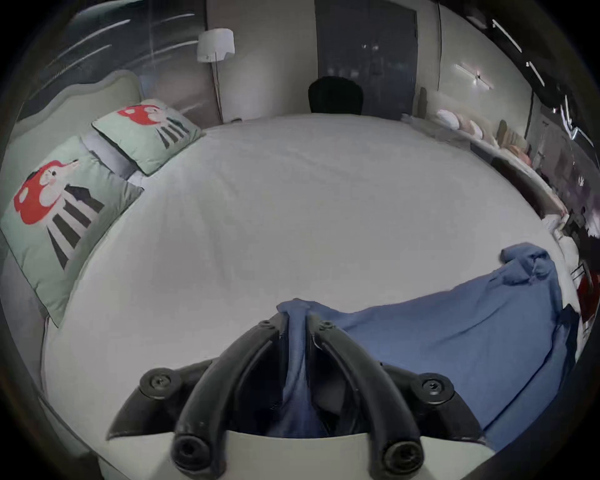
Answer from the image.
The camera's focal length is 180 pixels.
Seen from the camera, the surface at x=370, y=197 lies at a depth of 26.8 centimeters.
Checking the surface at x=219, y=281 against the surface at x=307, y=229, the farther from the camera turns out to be the surface at x=307, y=229.
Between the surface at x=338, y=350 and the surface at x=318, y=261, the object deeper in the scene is the surface at x=318, y=261.
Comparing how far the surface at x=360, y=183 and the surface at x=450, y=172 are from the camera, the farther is the surface at x=450, y=172.
